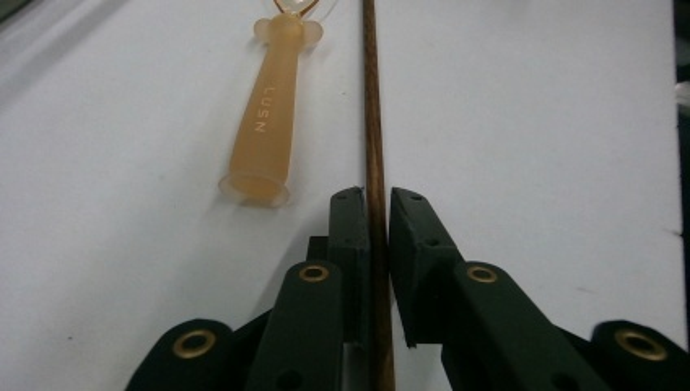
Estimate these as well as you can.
From the camera's point of view, which is nearer: point x=448, y=271 or point x=625, y=250?
point x=448, y=271

Tell me the distance from the camera to point x=360, y=207. A rough figure will do.
0.09 m

Between point x=360, y=207 and point x=625, y=250, how far is it? A rough figure will do.
0.10 m

Depth estimate for point x=573, y=103, please. A rough figure will do.
0.15 m

What's the extra depth of point x=630, y=136 beyond point x=238, y=253? A rough figure will do.
0.03 m

Depth of point x=70, y=82 from the viewer? A rough figure will do.
0.13 m

